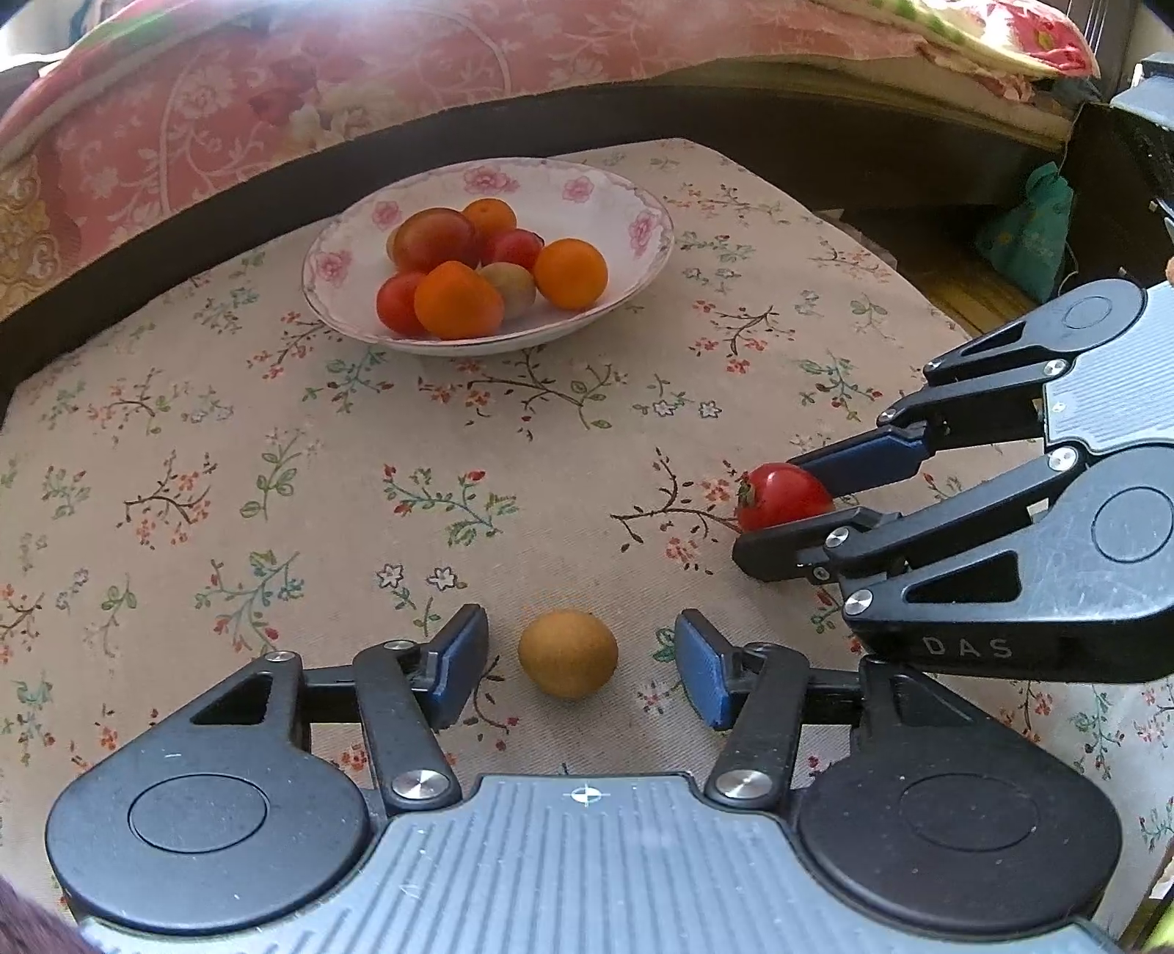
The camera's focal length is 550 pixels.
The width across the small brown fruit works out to 0.027 m.
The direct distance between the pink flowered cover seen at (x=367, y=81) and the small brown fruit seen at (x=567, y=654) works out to 0.365 m.
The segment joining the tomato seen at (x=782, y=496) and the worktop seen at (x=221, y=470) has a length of 0.222 m.
